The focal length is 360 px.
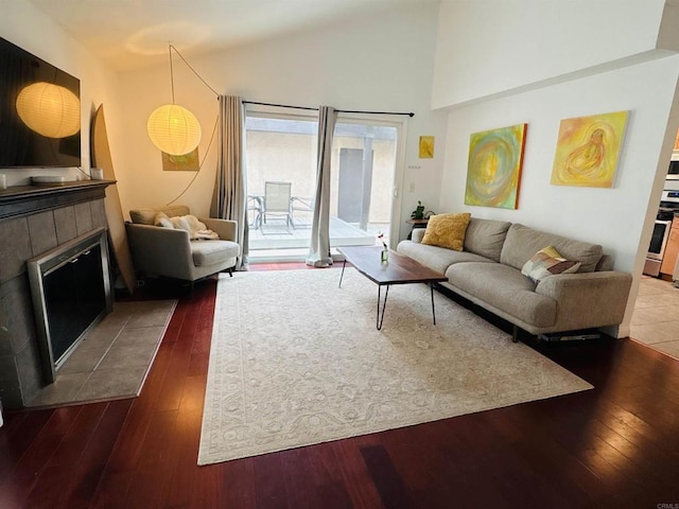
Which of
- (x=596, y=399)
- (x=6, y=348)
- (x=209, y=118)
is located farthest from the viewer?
(x=209, y=118)

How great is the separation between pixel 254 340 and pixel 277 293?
1.07 m

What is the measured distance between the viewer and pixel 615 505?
4.97 feet

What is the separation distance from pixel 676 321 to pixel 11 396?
5.24 metres

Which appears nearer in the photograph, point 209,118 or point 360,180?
point 209,118

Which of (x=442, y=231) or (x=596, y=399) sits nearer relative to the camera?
(x=596, y=399)

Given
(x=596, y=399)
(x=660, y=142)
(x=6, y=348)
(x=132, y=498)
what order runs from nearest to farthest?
1. (x=132, y=498)
2. (x=6, y=348)
3. (x=596, y=399)
4. (x=660, y=142)

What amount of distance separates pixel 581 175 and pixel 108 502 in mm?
4061

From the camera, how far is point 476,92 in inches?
166

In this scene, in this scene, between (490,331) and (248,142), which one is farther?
(248,142)

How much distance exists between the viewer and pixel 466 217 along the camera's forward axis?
175 inches

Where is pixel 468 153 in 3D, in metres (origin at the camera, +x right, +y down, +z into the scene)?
(1.74, -1.37, 4.82)

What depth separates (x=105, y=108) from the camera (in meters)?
3.59

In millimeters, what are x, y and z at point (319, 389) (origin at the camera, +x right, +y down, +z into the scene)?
(-121, 835, 2199)

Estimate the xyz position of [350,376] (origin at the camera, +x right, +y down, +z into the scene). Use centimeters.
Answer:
(7, 81, 234)

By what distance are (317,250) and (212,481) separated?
11.9 ft

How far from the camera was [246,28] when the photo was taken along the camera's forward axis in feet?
12.3

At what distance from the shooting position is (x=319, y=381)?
7.50 feet

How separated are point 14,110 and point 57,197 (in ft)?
1.83

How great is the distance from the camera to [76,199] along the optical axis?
8.57 feet

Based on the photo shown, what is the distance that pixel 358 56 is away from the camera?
471 centimetres

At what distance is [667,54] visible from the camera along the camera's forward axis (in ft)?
8.50

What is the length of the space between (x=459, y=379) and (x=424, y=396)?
34 cm
